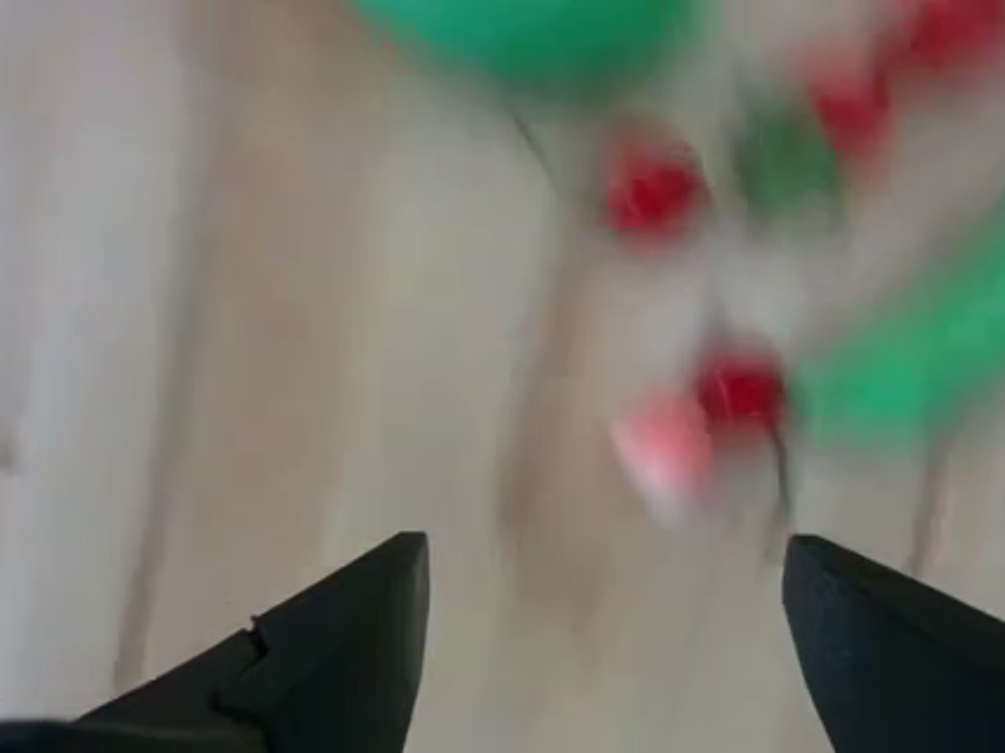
the small red cherry at [657, 187] width (real) = 0.024 metres
camera range to the small red cherry at [657, 187] = 0.186 metres
